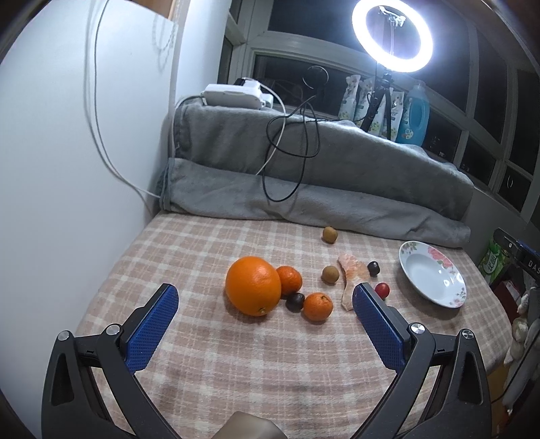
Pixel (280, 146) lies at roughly 385 millimetres from the camera.
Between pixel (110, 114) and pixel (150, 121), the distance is 113 millimetres.
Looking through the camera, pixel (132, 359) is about 54 millimetres away.
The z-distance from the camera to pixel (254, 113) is 357 millimetres.
